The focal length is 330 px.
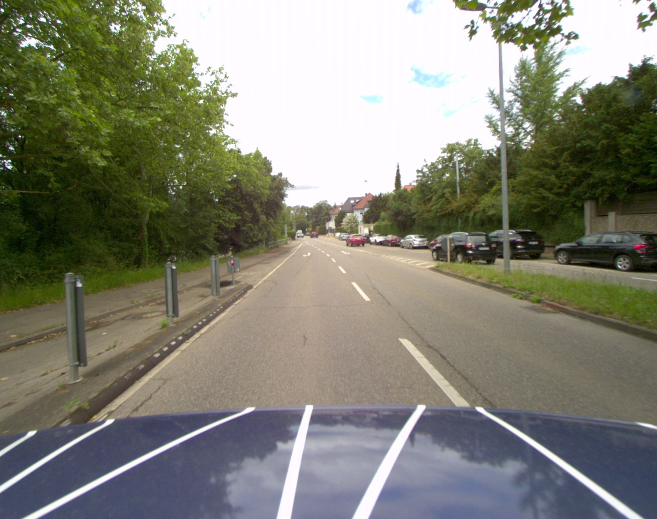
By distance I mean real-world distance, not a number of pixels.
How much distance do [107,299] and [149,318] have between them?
3429 mm

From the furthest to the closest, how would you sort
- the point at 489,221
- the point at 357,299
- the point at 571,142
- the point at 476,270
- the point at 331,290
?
the point at 489,221, the point at 571,142, the point at 476,270, the point at 331,290, the point at 357,299

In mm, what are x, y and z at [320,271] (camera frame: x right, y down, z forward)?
(-459, 564, 16443)

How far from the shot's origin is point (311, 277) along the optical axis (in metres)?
13.9

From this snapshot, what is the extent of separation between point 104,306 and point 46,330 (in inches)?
86.1

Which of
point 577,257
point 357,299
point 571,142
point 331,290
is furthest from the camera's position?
point 571,142

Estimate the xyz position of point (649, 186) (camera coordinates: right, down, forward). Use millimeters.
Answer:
(14929, -3474, 16257)

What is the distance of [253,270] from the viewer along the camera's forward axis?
61.7ft

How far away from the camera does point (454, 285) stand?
1073 centimetres

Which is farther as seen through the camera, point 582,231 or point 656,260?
point 582,231

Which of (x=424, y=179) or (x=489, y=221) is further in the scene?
(x=424, y=179)

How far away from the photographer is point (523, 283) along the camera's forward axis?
29.6 ft

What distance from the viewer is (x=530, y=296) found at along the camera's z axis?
7913 mm

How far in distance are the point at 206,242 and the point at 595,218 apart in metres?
22.2

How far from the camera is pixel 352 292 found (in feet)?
32.1

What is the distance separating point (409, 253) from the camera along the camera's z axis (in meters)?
26.0

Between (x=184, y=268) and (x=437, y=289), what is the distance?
39.3ft

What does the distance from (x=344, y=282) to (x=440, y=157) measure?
2483cm

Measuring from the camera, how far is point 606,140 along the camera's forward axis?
641 inches

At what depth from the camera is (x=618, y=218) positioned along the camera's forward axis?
17102 millimetres

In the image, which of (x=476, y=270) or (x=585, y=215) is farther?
(x=585, y=215)

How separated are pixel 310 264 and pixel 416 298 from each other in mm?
11860

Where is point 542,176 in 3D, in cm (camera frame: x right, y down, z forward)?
(1213, -479, 1939)
